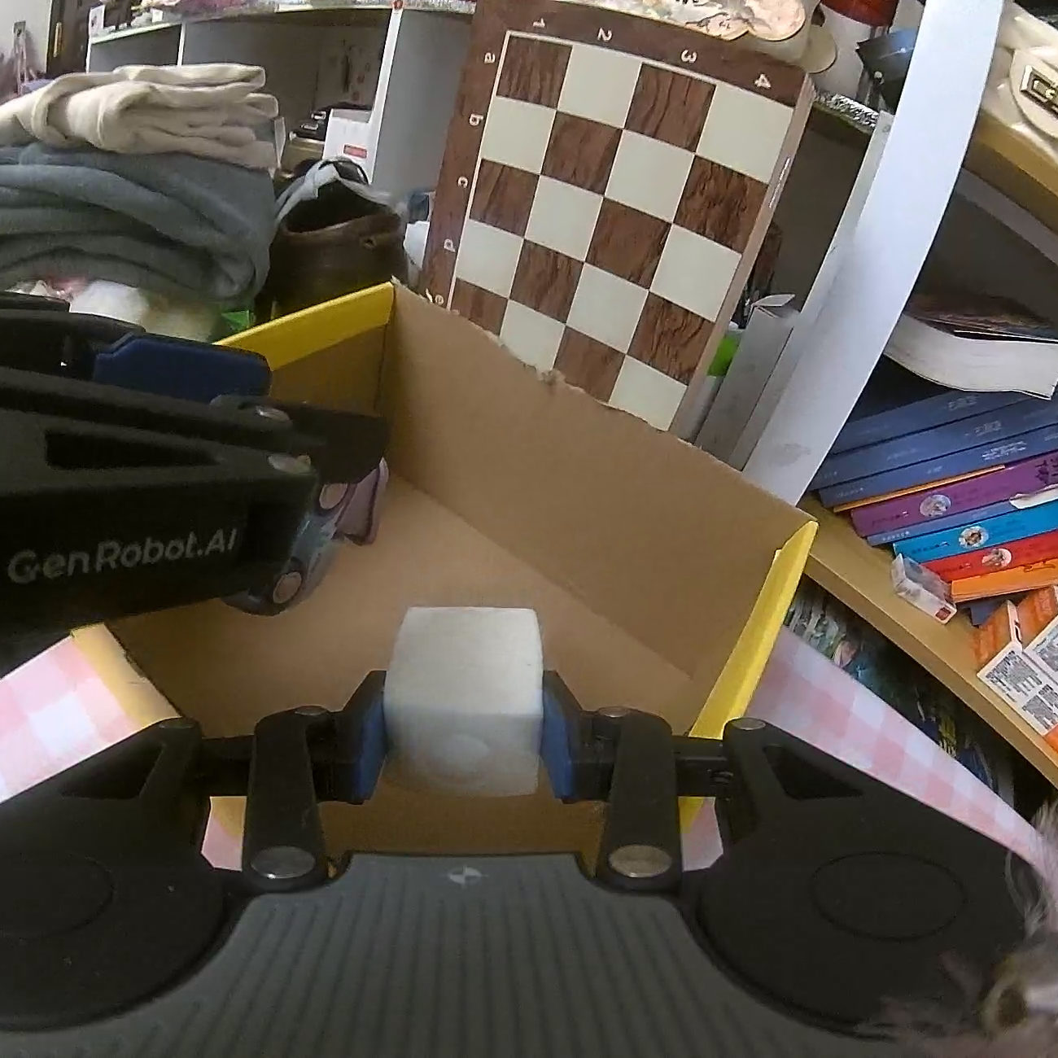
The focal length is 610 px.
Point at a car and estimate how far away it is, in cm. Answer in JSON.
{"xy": [328, 529], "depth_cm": 16.6}
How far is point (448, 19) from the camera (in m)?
0.393
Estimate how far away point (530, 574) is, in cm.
33.2
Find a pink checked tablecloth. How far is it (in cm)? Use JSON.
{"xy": [849, 732], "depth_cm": 29.6}
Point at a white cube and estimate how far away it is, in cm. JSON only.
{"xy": [462, 700], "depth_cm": 12.1}
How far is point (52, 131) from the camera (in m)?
0.199
